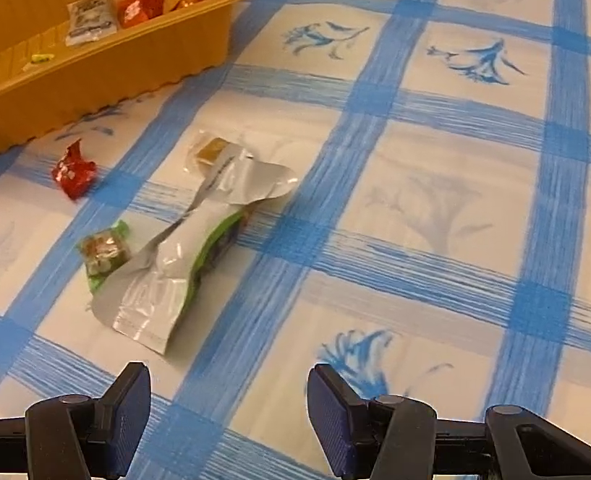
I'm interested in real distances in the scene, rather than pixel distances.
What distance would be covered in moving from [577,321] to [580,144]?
0.114 metres

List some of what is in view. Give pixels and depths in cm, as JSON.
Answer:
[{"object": "green-wrapped candy", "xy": [104, 251], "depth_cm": 26.1}, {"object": "silver pouch", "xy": [180, 264], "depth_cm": 24.4}, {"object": "brown toffee", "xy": [209, 152], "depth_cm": 29.8}, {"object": "red candy", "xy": [75, 173], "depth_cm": 30.3}, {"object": "orange tray", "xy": [86, 101], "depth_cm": 33.9}]

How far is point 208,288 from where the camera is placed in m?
0.257

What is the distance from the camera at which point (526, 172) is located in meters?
0.272

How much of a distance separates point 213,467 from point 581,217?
0.694ft

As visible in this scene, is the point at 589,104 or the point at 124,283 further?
the point at 589,104

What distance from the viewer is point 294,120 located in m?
0.320

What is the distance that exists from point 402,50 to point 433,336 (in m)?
0.207

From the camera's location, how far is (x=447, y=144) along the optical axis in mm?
291

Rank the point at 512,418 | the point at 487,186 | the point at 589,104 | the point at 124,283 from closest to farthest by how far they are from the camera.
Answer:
the point at 512,418 → the point at 124,283 → the point at 487,186 → the point at 589,104

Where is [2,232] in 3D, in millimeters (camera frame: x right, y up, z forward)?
(-181, 5, 302)

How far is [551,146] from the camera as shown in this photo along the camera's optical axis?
280mm

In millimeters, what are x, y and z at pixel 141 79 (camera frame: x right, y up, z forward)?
(-102, 109, 344)

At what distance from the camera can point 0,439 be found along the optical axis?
0.077m

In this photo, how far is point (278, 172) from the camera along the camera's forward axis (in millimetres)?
272

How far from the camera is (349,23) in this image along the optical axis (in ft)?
1.227

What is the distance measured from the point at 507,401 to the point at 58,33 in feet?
1.504

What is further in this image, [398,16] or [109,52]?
[398,16]
